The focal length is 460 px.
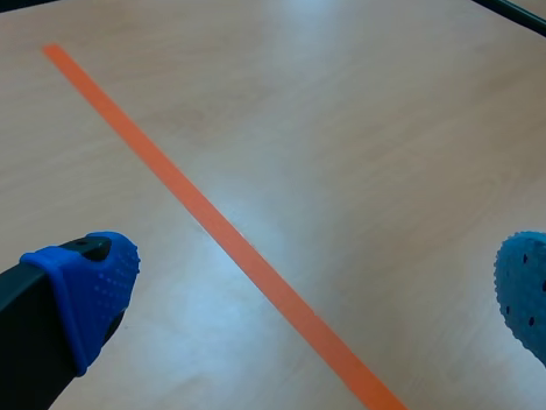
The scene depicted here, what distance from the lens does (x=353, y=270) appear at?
0.338 m

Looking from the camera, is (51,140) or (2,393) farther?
(51,140)

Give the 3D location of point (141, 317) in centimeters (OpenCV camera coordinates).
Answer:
(-8.7, 7.4, 30.0)

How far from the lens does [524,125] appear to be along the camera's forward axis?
473mm

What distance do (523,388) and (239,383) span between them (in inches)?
7.33

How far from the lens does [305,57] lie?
0.513m

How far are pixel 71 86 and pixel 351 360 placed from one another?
358 millimetres

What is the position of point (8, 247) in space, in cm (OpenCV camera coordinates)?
(-18.8, 3.0, 32.5)

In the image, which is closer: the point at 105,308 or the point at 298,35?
the point at 105,308

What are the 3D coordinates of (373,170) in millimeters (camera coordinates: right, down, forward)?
(89, -30, 408)

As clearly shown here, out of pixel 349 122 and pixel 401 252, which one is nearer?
pixel 401 252

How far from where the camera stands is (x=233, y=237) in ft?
1.143

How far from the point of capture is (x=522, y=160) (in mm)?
436

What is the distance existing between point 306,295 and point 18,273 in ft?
0.837

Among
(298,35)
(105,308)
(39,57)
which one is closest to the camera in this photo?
(105,308)

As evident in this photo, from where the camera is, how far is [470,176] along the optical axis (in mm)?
415

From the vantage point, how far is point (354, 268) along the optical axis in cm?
33.9

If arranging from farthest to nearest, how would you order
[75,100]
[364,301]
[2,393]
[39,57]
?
[39,57] → [75,100] → [364,301] → [2,393]

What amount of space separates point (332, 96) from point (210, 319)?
0.272 meters

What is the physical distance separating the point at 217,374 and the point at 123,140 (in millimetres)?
226

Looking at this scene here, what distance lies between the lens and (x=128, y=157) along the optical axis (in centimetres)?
39.2

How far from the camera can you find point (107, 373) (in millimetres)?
274

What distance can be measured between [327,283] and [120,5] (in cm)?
42.1
